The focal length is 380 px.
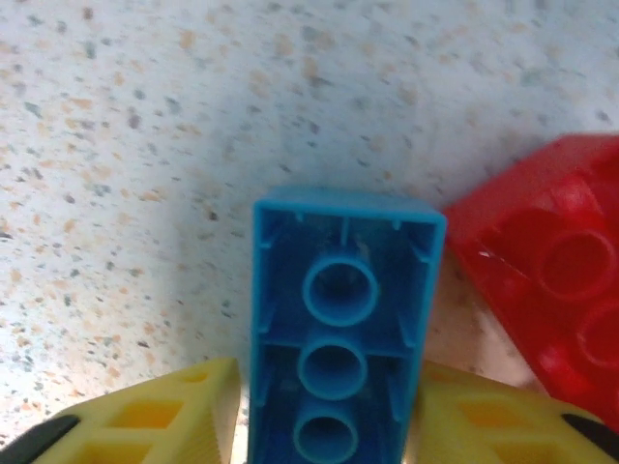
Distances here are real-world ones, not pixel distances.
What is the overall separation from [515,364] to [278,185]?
0.07m

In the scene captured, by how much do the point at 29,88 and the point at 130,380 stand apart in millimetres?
76

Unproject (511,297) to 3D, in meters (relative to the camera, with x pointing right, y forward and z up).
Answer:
(0.035, 0.066, -0.011)

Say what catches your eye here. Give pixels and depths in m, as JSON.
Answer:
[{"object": "blue lego", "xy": [337, 319], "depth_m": 0.069}, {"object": "red lego", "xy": [551, 280], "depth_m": 0.064}]

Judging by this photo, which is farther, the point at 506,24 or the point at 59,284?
the point at 59,284

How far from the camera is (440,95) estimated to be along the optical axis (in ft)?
0.26

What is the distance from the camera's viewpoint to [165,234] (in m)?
0.09

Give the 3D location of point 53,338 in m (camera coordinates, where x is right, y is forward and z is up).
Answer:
(-0.069, 0.100, -0.027)

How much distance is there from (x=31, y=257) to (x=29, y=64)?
0.150 ft

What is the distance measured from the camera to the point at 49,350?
0.10 meters

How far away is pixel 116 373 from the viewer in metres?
0.10

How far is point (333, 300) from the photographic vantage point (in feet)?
0.25

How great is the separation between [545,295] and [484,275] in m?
0.01

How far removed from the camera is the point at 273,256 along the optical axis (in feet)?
0.26

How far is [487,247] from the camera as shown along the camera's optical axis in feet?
0.21

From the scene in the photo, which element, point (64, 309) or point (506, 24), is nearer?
point (506, 24)

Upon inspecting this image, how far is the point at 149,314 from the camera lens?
0.10 metres
